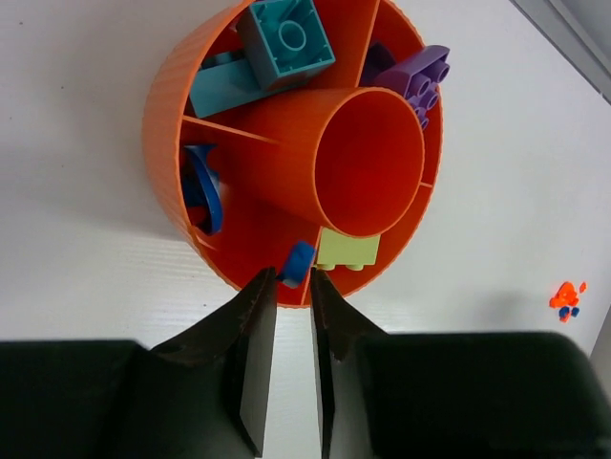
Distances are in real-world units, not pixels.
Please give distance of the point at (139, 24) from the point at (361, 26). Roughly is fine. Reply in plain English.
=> About 12 centimeters apart.
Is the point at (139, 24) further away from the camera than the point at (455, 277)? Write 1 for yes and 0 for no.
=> 0
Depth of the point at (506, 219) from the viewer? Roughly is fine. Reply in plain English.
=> 46 centimeters or so.
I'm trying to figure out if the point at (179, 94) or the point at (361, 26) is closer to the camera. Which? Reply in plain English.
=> The point at (179, 94) is nearer the lens.
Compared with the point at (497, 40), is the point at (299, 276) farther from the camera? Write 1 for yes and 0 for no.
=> 0
